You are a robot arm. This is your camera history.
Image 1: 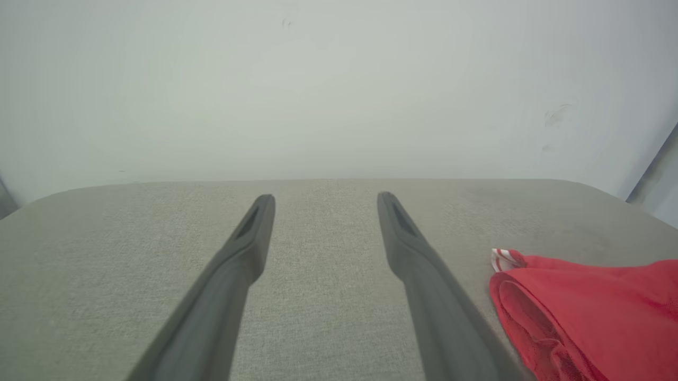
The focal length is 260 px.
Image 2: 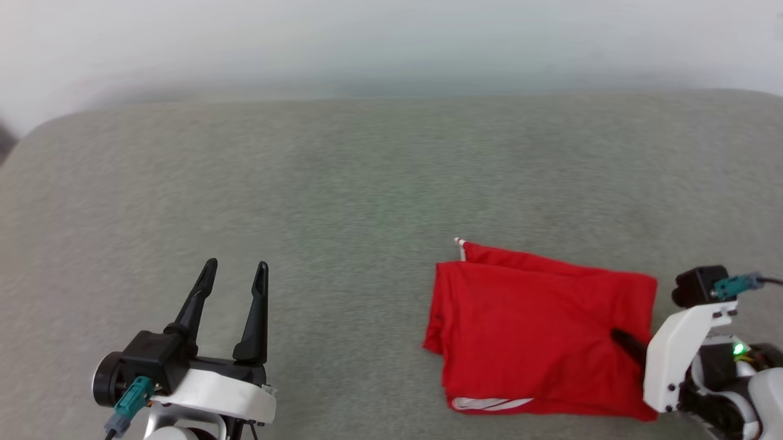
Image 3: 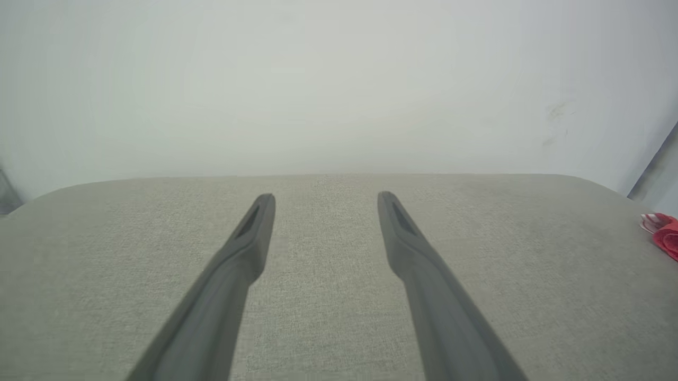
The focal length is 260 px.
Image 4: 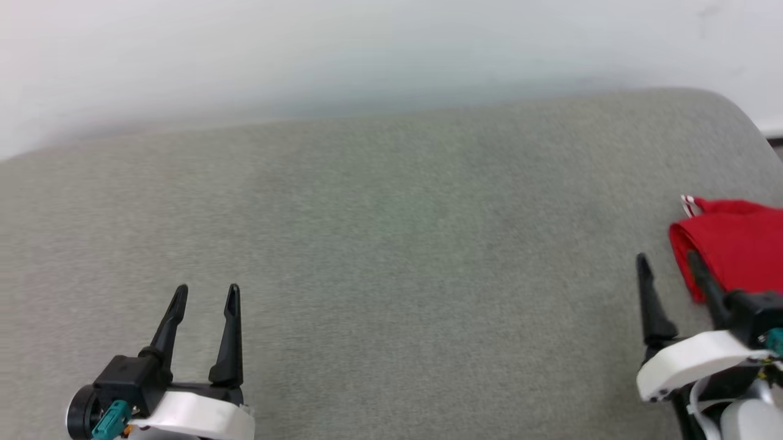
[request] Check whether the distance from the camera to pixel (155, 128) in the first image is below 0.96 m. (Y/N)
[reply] Y
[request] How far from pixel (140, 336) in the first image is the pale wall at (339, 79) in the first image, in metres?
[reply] 0.526
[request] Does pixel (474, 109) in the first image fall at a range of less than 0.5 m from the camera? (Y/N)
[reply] N
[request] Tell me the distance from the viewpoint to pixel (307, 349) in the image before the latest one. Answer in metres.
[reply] 0.200
